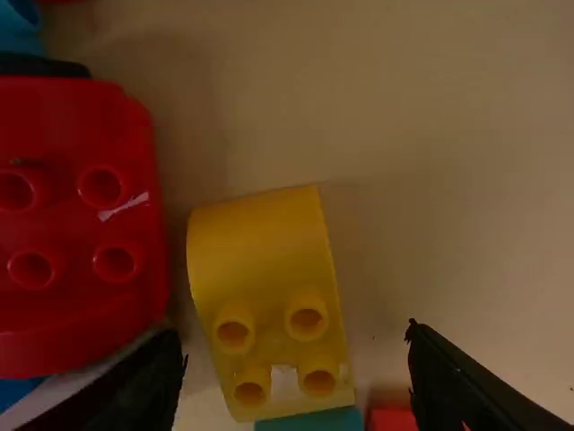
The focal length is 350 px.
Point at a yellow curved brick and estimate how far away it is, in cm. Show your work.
Position in the image: (270, 270)
Edges: (199, 317), (336, 293)
Span in pixels = √((336 - 199)² + (317 - 293)²) = 139 px
Physical span ≈ 3.2 cm
Distance = focal length × physical span / span in pixels = 350 × 3.2 / 139 = 8.1 cm
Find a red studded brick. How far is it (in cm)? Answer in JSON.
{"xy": [73, 206], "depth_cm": 6.6}
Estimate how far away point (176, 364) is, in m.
0.09
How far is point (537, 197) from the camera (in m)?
0.09
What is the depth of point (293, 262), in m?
0.08
